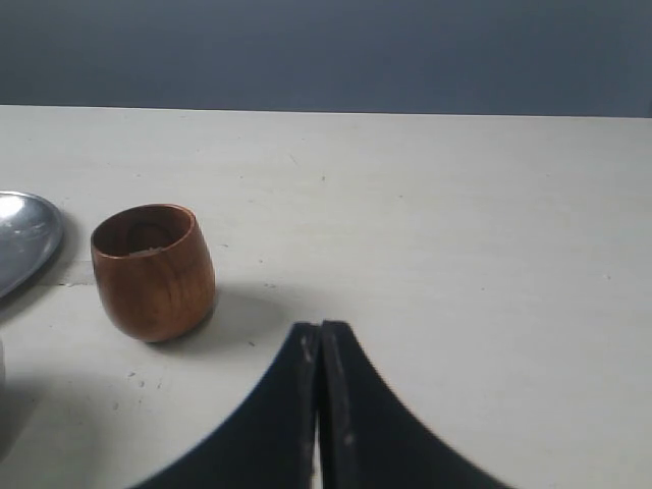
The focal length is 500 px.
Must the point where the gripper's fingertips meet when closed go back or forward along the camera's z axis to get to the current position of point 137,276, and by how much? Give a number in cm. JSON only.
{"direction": "forward", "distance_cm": 18.5}

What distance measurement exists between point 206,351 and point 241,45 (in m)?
0.641

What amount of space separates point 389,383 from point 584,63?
723 millimetres

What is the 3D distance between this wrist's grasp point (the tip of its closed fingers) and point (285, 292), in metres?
0.273

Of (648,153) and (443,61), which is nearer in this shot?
(648,153)

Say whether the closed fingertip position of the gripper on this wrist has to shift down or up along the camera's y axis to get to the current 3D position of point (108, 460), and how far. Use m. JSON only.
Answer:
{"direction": "down", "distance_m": 0.100}

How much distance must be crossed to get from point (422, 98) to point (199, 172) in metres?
0.469

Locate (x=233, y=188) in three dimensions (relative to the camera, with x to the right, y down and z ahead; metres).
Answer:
(-0.095, -0.037, 0.525)

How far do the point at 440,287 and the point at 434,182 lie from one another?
0.162 metres

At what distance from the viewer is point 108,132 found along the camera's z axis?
65.2 cm

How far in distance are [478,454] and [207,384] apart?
0.548ft

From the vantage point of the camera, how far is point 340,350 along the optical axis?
100 millimetres

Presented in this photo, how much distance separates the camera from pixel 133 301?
31.2cm

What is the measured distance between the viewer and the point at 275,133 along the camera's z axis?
0.635 metres

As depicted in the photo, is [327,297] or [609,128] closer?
[327,297]

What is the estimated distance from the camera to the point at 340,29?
0.816 metres

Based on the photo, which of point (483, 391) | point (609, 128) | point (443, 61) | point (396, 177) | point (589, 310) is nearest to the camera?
point (483, 391)

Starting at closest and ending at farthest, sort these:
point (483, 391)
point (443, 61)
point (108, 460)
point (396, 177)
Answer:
point (108, 460), point (483, 391), point (396, 177), point (443, 61)

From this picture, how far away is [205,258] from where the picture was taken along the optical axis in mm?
342

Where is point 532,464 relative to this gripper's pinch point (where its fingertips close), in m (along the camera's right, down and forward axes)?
(0.113, 0.098, 0.154)

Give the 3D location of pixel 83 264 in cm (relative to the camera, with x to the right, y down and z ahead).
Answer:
(-20.5, 3.4, 42.9)

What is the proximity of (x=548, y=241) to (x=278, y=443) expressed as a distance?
41.6 cm

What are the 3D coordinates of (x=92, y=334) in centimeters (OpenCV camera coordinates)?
(-16.6, 7.9, 36.1)

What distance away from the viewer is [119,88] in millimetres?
927

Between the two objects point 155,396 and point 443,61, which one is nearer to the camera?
point 155,396

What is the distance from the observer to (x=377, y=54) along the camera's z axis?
83.4 cm

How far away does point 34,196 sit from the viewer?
0.495m
